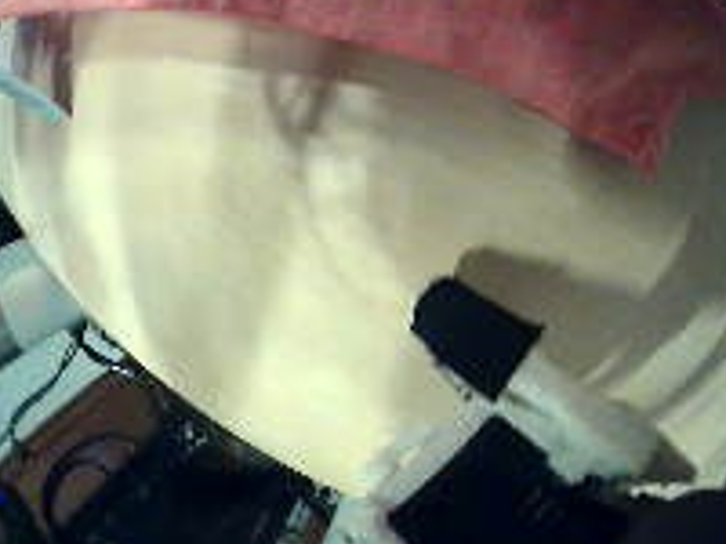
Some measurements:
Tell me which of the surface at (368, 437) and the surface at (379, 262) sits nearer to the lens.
surface at (379, 262)
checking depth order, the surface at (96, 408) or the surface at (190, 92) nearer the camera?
surface at (190, 92)
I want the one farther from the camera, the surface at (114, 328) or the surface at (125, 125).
surface at (114, 328)
